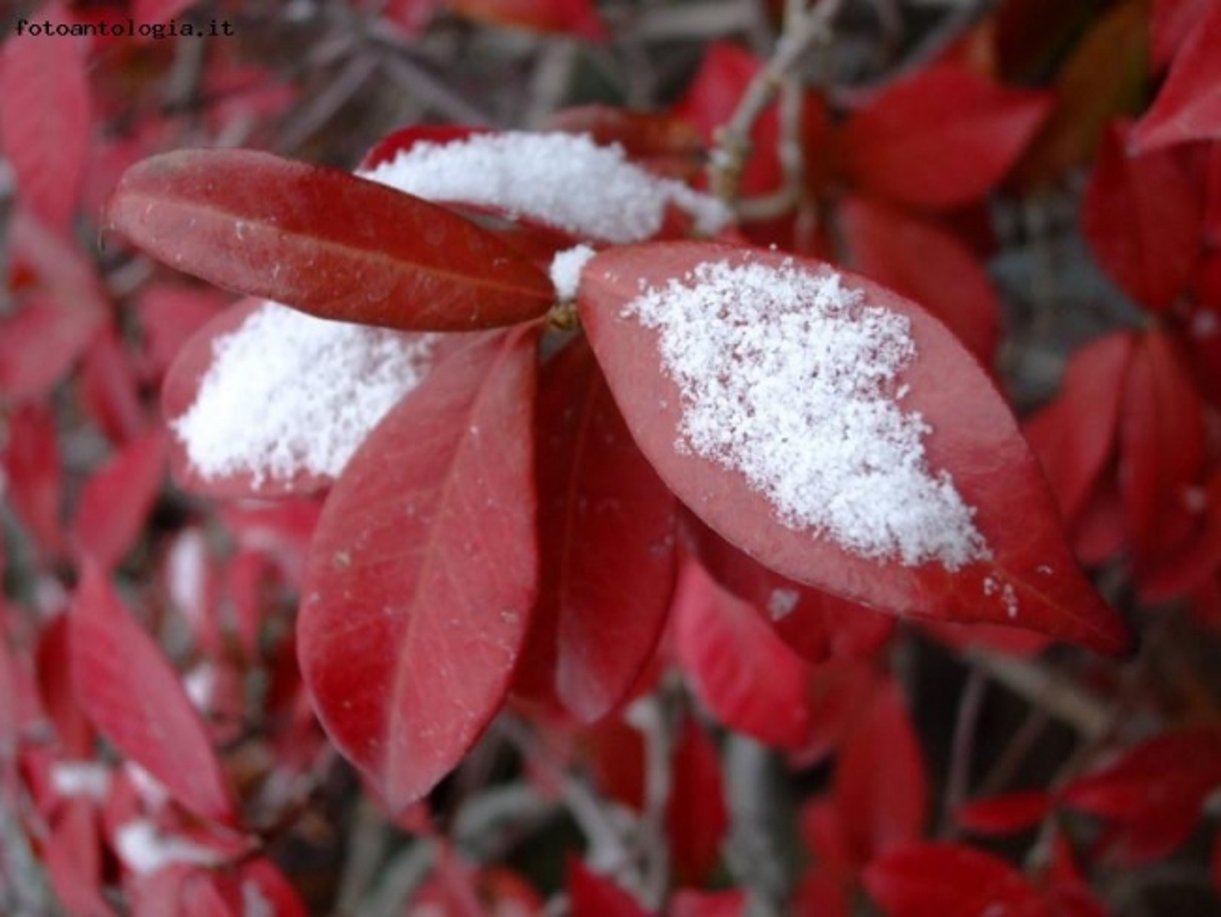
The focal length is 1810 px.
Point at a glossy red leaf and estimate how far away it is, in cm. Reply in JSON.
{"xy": [947, 446], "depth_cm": 14.5}
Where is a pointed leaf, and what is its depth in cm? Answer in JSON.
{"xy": [921, 386], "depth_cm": 14.5}
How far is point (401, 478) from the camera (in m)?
0.167
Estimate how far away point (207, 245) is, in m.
0.150
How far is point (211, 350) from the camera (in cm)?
19.3
